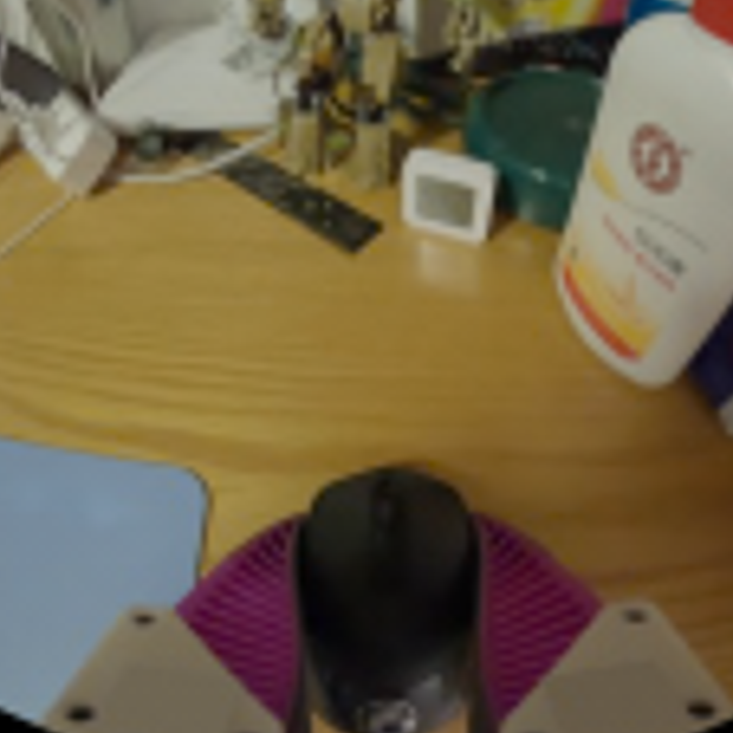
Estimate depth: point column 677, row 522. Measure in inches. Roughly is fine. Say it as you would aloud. eight inches
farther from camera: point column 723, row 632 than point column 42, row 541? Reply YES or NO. NO
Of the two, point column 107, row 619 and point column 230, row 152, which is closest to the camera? point column 107, row 619
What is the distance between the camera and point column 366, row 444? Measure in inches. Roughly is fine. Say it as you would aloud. nine inches
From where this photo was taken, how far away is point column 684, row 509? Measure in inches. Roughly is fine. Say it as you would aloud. eight inches
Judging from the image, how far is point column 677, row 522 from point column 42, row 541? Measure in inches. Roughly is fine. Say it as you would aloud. ten inches
